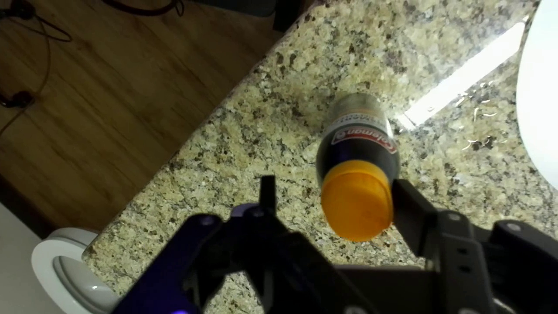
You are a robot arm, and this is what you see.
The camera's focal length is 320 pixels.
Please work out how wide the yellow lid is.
~3.2 centimeters

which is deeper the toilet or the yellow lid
the toilet

